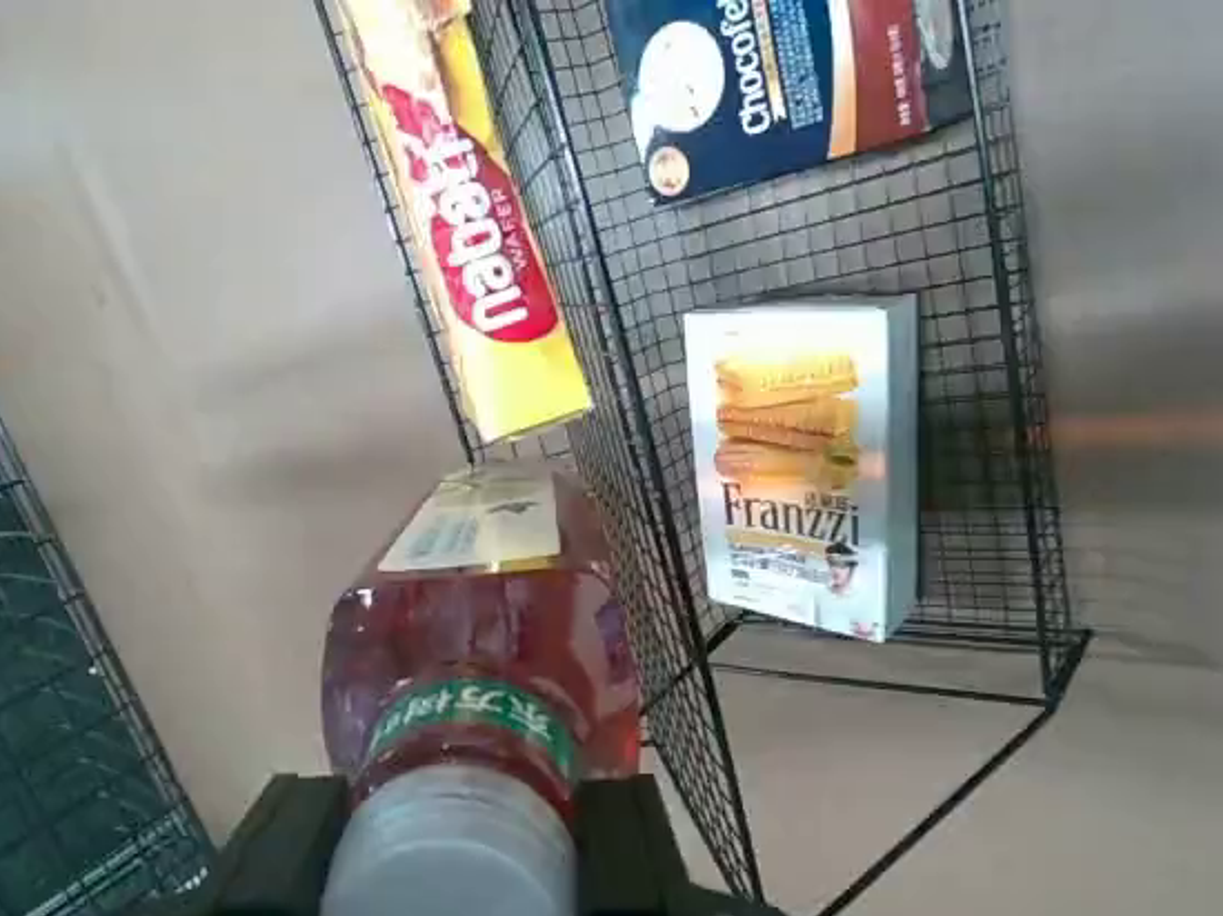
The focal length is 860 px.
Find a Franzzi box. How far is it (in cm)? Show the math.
Location: (799, 461)
Edge pixels: (799, 301), (814, 627)
Size in the image = √((814 - 799)² + (627 - 301)²) = 326 px
Actual size ≈ 16.0 cm
Distance from the camera = focal length × actual size / size in the image = 860 × 16.0 / 326 = 42.2 cm
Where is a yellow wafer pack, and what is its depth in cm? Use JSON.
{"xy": [461, 203], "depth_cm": 24.7}
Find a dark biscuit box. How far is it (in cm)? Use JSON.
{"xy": [781, 76], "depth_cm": 32.4}
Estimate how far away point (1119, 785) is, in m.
0.412
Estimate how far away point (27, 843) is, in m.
1.593
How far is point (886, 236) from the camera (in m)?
0.376
